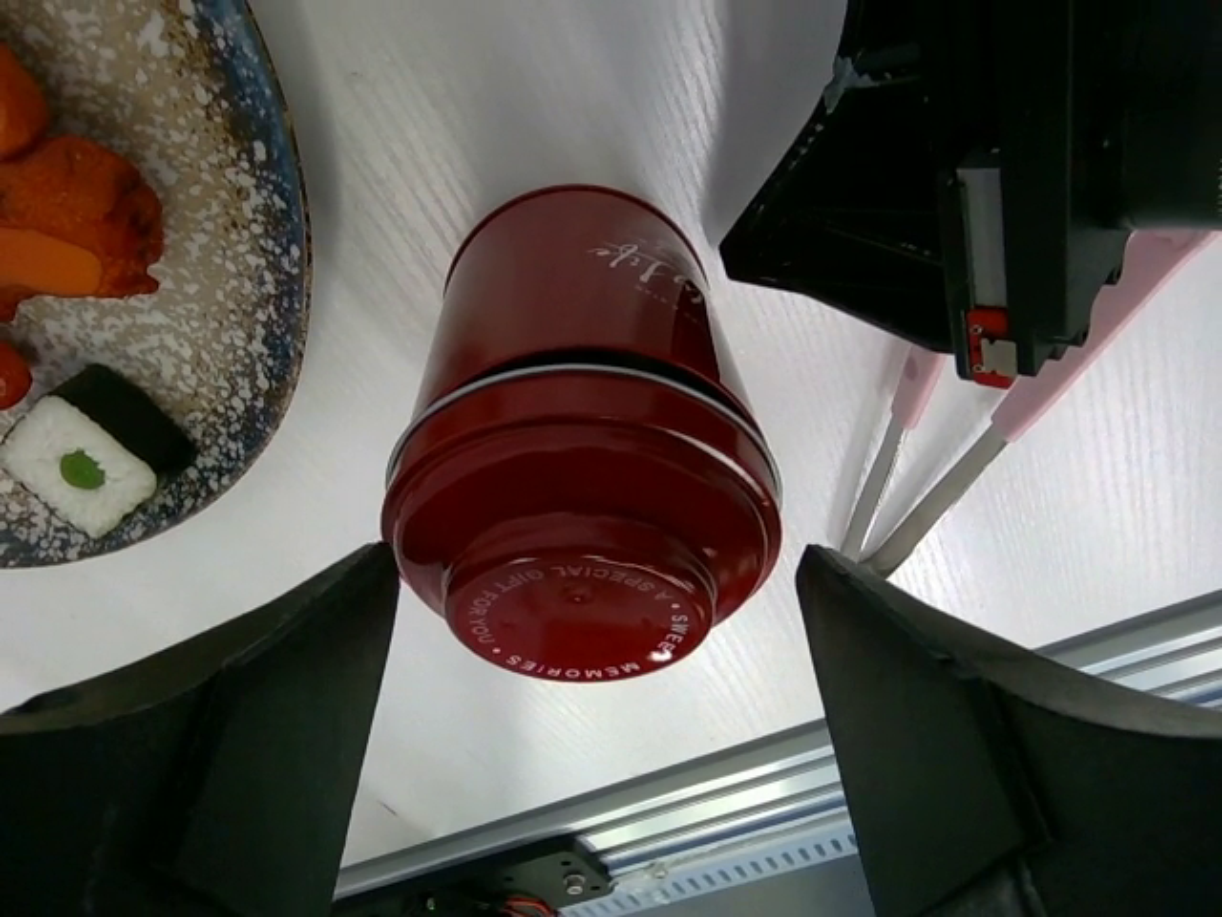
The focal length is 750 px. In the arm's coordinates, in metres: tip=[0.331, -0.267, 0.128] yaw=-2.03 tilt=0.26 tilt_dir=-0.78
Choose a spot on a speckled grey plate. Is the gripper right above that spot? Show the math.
Speckled grey plate: pixel (167, 81)
Spot straight below the gripper: (604, 562)
Gap right in the picture ~ -0.105 m
Gap up in the picture ~ 0.072 m
Picture right, in the arm's axes = (cos(yaw), sin(yaw)) = (cos(-2.03), sin(-2.03)) = (-0.443, -0.896)
Picture up, in the arm's axes = (-sin(yaw), cos(yaw)) = (0.896, -0.443)
Move = gap right * picture right + gap up * picture up = -0.105 * (-0.443, -0.896) + 0.072 * (0.896, -0.443) = (0.111, 0.062) m
Target = tip + move = (0.331, -0.267) + (0.111, 0.062) = (0.442, -0.205) m
Distance to move = sqrt(0.111**2 + 0.062**2) = 0.127 m
Lined up (within 0.02 m)? 0.127 >= 0.02, so no
